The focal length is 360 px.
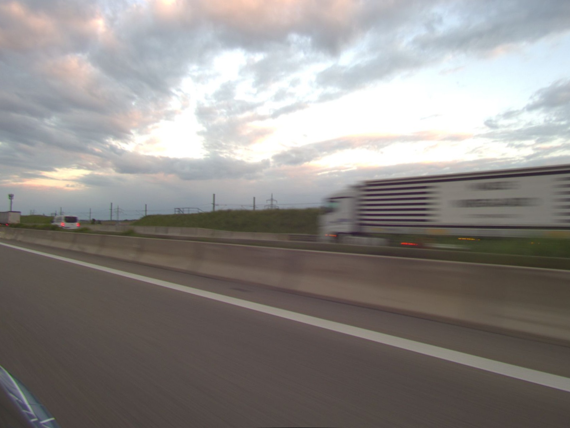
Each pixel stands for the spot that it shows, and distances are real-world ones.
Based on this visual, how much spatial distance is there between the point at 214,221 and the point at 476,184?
38634 millimetres

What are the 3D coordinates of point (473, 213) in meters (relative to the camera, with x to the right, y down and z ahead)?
(8.60, -0.01, 15.82)

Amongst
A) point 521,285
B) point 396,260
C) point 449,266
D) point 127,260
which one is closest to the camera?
point 521,285

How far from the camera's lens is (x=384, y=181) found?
19.1 metres

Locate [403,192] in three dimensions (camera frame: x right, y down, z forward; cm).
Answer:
(616, -111, 1826)

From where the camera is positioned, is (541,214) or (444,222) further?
(444,222)

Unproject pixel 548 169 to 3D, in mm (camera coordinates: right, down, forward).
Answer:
(10632, -1735, 13908)

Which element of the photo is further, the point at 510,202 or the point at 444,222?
the point at 444,222

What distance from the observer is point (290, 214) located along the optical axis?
40842 mm

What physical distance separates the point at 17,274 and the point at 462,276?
11084 millimetres

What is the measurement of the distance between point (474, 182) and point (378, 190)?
494 cm

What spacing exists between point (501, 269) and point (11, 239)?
104ft

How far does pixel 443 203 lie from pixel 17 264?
17.3 metres

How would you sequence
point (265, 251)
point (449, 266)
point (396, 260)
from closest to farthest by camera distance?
point (449, 266)
point (396, 260)
point (265, 251)

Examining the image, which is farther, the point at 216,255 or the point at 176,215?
the point at 176,215

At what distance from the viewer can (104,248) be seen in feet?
46.6

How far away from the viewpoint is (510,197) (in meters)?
14.8

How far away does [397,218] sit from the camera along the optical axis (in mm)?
20633

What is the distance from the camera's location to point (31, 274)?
10.1 m

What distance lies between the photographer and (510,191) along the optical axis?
14.8m

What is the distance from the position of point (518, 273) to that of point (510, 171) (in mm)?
12620

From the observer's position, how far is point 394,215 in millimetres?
18558

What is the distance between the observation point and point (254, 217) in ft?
145
